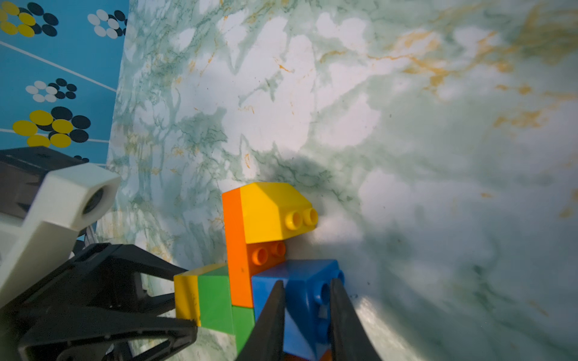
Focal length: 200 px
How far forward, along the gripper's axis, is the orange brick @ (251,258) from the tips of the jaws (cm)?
1.7 cm
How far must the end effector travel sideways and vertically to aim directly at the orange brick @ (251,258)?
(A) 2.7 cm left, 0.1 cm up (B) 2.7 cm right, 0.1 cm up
(A) 2.7 cm left, 0.1 cm up
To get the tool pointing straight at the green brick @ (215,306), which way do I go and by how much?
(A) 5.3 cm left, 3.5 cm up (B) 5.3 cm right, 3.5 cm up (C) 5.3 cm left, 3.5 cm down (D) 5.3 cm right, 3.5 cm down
(C) 5.3 cm left, 3.5 cm down
